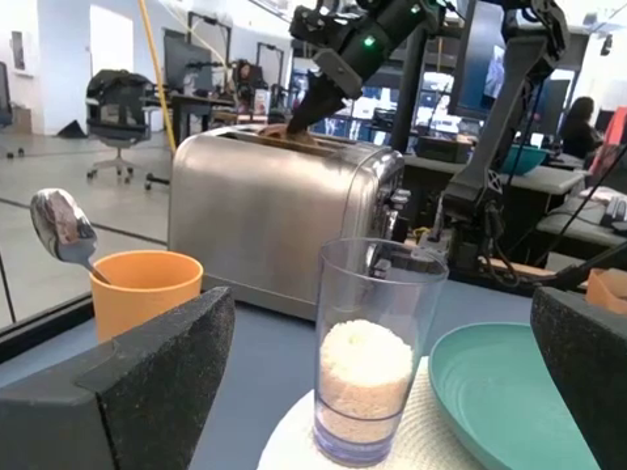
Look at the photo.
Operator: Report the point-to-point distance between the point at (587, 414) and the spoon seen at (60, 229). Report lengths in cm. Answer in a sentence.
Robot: The distance separating the point at (587, 414) and the spoon seen at (60, 229) is roughly 31.5 cm.
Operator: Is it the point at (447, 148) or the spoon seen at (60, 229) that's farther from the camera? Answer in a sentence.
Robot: Between the point at (447, 148) and the spoon seen at (60, 229), the more distant from the lens is the point at (447, 148).
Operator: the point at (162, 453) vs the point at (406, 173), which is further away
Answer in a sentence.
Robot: Of the point at (162, 453) and the point at (406, 173), the one sitting further away is the point at (406, 173).
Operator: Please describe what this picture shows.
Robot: The picture shows a metal toaster with a robotic arm reaching over it, alongside an orange cup holding a spoon, a clear cup containing pale contents, and a green dish, with a workspace in the background.
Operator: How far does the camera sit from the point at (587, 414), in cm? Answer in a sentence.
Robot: The estimated depth of the point at (587, 414) from the camera is 8.2 cm.
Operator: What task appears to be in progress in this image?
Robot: Robotic handling of bread at a toaster
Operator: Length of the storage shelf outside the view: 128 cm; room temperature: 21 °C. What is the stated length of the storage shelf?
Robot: The stated length of the storage shelf is 128 cm.
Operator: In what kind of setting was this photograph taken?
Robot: An indoor robotics workspace or office
